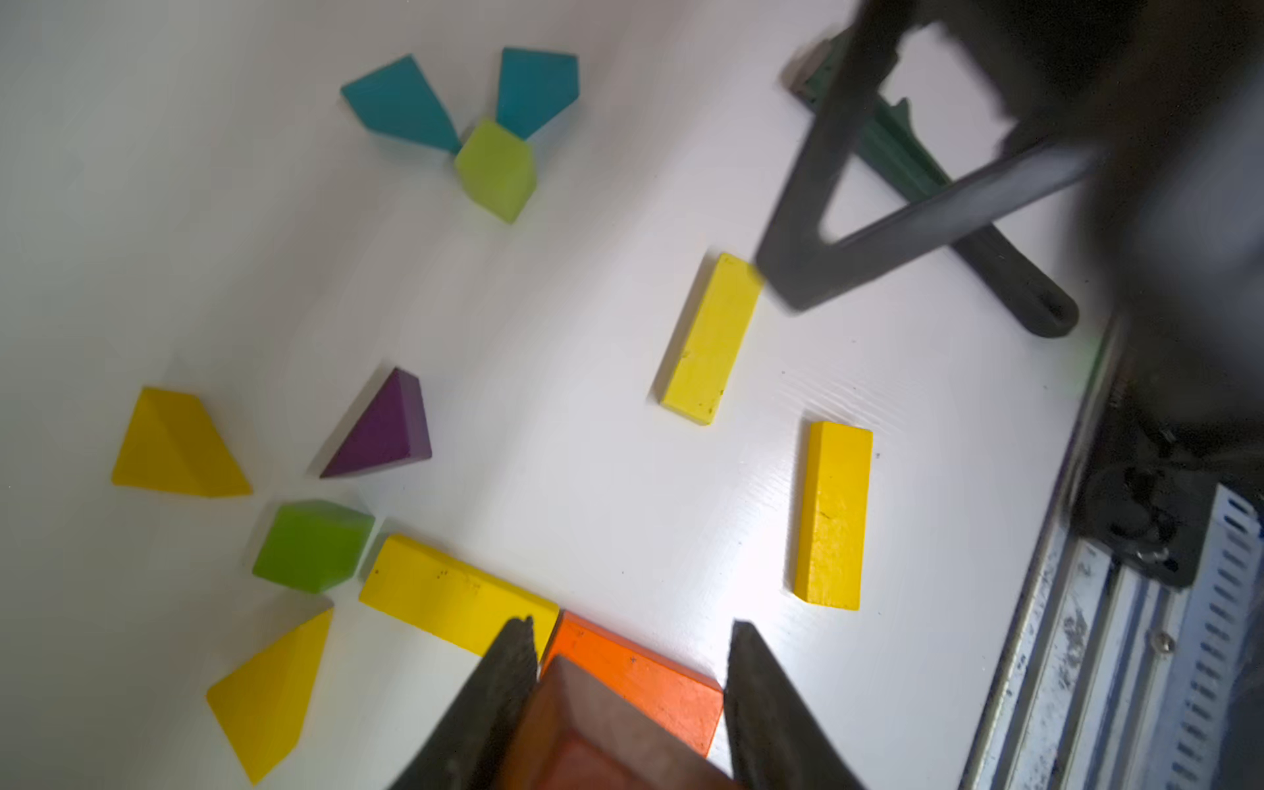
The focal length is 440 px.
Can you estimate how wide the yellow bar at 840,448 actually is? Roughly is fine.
0.03 meters

